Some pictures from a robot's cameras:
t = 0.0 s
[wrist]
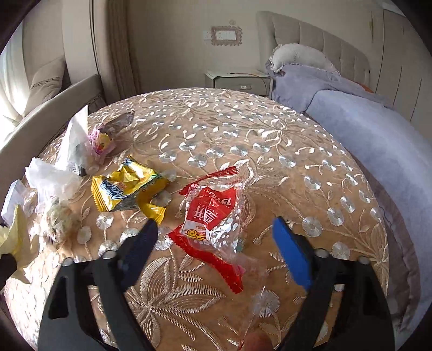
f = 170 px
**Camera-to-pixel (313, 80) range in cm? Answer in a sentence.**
Measured from the camera, pixel (313, 80) is 77.5 centimeters away.

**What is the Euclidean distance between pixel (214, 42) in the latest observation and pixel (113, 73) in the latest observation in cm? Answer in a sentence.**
Going straight from pixel (214, 42) in the latest observation to pixel (113, 73) in the latest observation covers 87.7 centimeters.

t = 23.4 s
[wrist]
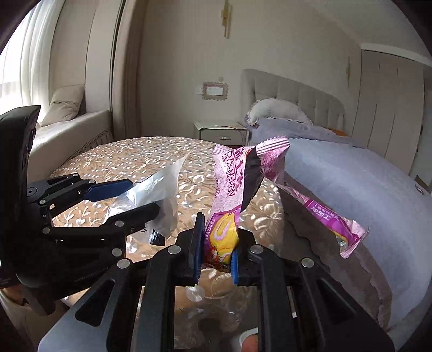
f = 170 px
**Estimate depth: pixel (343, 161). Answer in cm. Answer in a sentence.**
Pixel (343, 161) sits 85.2 centimeters from the camera.

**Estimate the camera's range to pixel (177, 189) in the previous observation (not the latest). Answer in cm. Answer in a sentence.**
As far as I can tell, pixel (177, 189) in the previous observation (not the latest) is 18.2 centimeters from the camera.

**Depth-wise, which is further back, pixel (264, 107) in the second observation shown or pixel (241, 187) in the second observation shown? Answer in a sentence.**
Between pixel (264, 107) in the second observation shown and pixel (241, 187) in the second observation shown, the greater distance from the camera belongs to pixel (264, 107) in the second observation shown.

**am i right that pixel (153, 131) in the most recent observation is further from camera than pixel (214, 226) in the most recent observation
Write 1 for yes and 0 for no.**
1

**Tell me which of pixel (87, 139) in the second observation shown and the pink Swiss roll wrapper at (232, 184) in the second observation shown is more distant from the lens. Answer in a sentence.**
Given pixel (87, 139) in the second observation shown and the pink Swiss roll wrapper at (232, 184) in the second observation shown, the farther one from the lens is pixel (87, 139) in the second observation shown.

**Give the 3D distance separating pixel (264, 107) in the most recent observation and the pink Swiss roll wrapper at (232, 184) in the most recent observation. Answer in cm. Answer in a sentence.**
The distance separating pixel (264, 107) in the most recent observation and the pink Swiss roll wrapper at (232, 184) in the most recent observation is roughly 162.0 centimeters.

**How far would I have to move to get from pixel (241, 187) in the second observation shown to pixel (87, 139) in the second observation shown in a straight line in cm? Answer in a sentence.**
distance from pixel (241, 187) in the second observation shown to pixel (87, 139) in the second observation shown is roughly 97.1 centimeters

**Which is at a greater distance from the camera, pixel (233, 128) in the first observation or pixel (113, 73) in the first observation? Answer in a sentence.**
From the camera's viewpoint, the farther of pixel (233, 128) in the first observation and pixel (113, 73) in the first observation is pixel (113, 73) in the first observation.

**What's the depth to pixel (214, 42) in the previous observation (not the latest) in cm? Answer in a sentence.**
In camera coordinates, pixel (214, 42) in the previous observation (not the latest) has a depth of 105.9 centimeters.

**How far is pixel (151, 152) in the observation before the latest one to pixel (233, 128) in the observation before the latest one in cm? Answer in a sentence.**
Taking depth into account, pixel (151, 152) in the observation before the latest one and pixel (233, 128) in the observation before the latest one are 13.8 centimeters apart.

